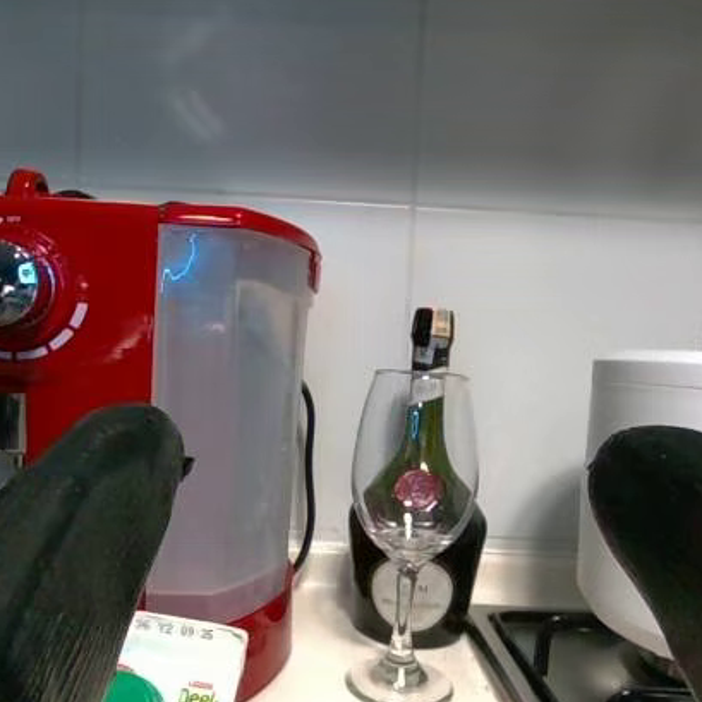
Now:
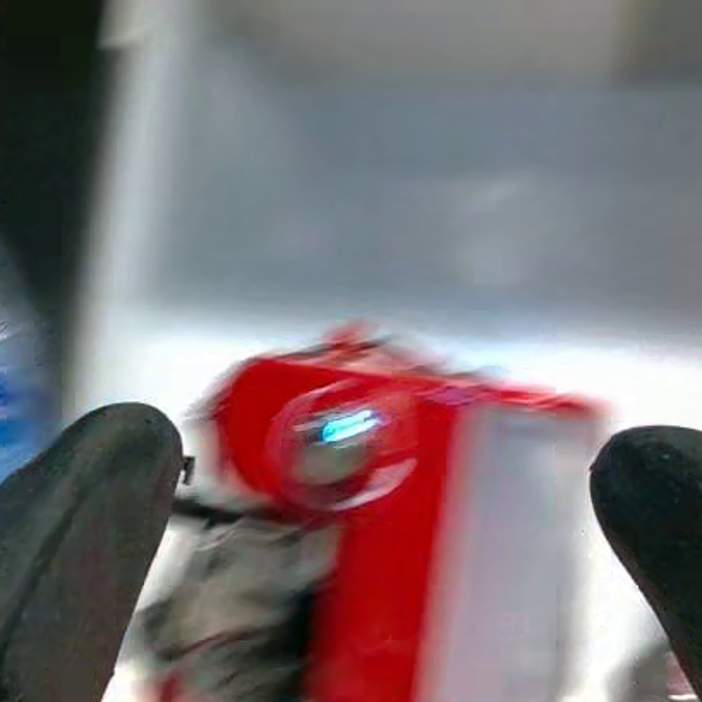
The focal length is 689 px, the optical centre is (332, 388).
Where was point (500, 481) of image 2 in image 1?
[213, 310]
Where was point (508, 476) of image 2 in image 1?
[221, 304]
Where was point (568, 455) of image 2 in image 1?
[284, 283]
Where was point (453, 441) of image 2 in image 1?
[158, 271]
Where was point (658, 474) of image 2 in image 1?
on the gripper
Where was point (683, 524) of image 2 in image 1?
on the gripper
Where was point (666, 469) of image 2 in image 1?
on the gripper
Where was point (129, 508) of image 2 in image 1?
on the gripper
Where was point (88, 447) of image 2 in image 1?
on the gripper
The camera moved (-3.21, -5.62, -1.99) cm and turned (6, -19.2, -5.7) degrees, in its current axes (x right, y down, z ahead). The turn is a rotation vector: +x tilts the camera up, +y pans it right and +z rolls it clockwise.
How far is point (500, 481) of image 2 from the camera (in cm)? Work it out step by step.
Same point in image 1: (213, 310)
Lens distortion: small
Corrected for the turn = (213, 310) rotated by (-6, 19.2, 5.7) degrees = (451, 383)
Parallax in y = 383 - 481 = -98 px
Pixels from centre = 383 - 388 = -5 px
Depth = (focal length · move down - pixels from centre · move ahead) / parallax = (689 · (-5.62) - (-5) · (-1.99)) / (-98) = (-3872.18 - 9.95) / (-98) = -3882.13 / (-98) = 39.6 cm
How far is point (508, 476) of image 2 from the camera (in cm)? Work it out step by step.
Same point in image 1: (221, 304)
Lens distortion: small
Corrected for the turn = (221, 304) rotated by (-6, 19.2, 5.7) degrees = (459, 378)
Parallax in y = 378 - 476 = -98 px
Pixels from centre = 378 - 388 = -10 px
Depth = (focal length · move down - pixels from centre · move ahead) / parallax = (689 · (-5.62) - (-10) · (-1.99)) / (-98) = (-3872.18 - 19.9) / (-98) = -3892.08 / (-98) = 39.7 cm
